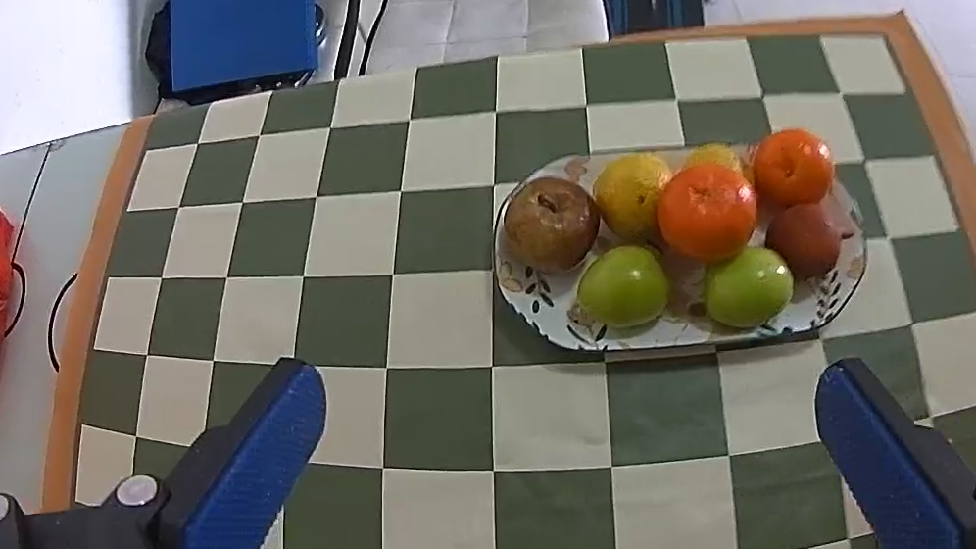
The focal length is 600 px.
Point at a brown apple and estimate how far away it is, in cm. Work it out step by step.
Pixel: (550, 222)
Edge pixels: (536, 269), (566, 178)
Apparent size = √((566 - 536)² + (269 - 178)²) = 96 px
Real size ≈ 6.4 cm
Distance = focal length · real size / apparent size = 600 · 6.4 / 96 = 40.0 cm
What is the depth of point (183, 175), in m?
0.51
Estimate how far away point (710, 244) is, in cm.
36.4
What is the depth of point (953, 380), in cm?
37.1
